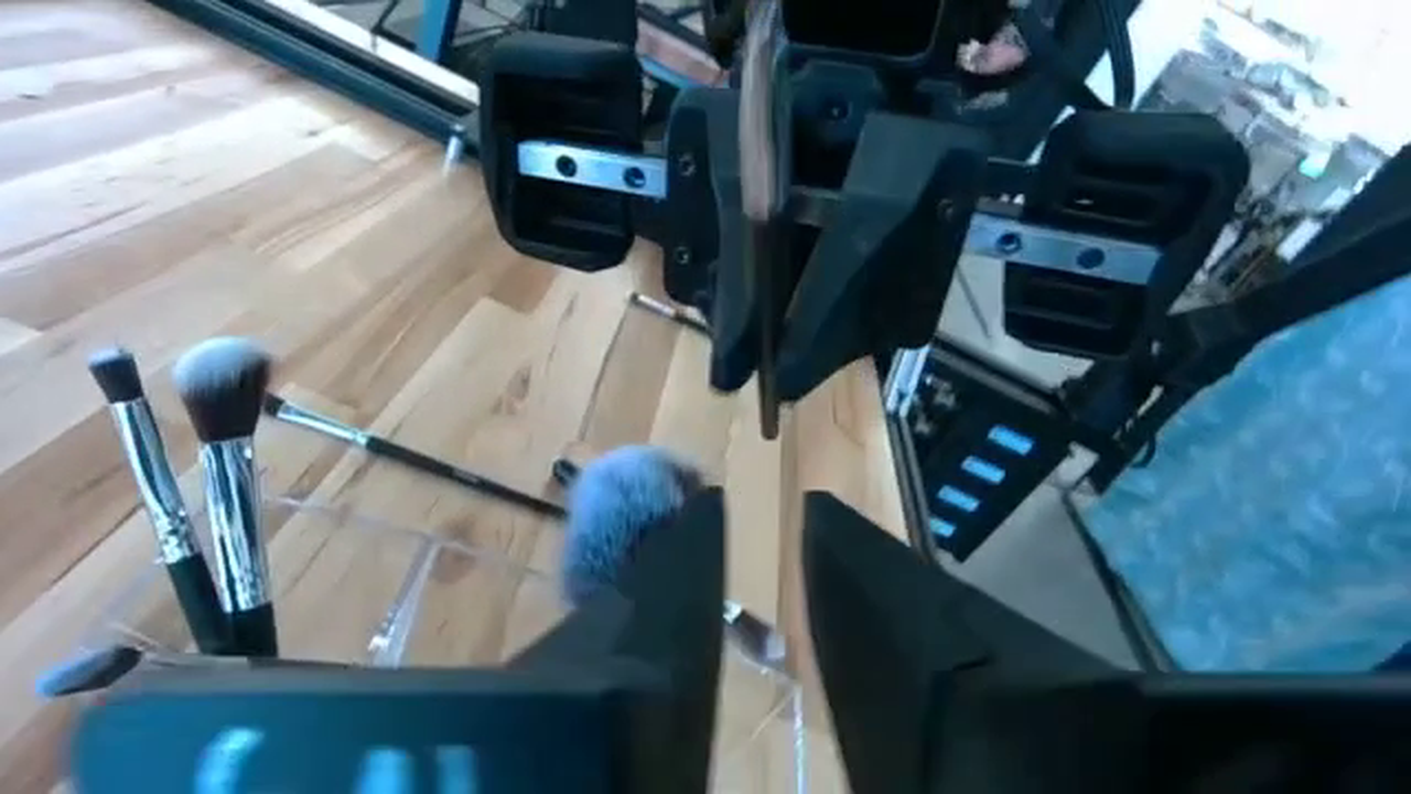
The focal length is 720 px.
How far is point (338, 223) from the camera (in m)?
0.461
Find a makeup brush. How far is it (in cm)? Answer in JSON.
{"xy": [223, 367], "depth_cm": 18.7}
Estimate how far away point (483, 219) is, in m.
0.548
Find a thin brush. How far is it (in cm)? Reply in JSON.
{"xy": [281, 409], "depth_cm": 32.8}
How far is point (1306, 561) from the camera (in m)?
1.852
